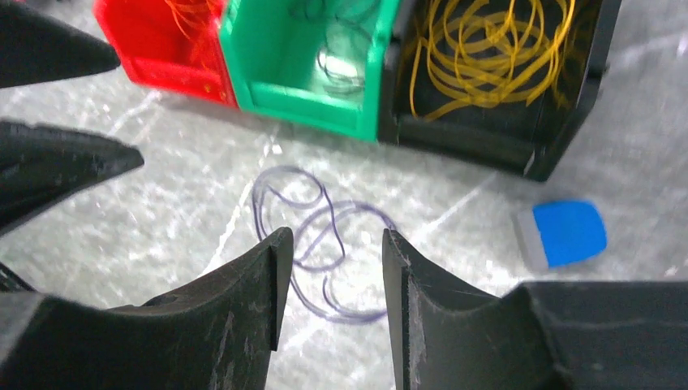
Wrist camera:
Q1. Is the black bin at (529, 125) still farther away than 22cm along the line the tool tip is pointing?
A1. No.

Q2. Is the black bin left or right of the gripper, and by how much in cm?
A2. 14.1cm right.

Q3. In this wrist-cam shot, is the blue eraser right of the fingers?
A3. Yes.

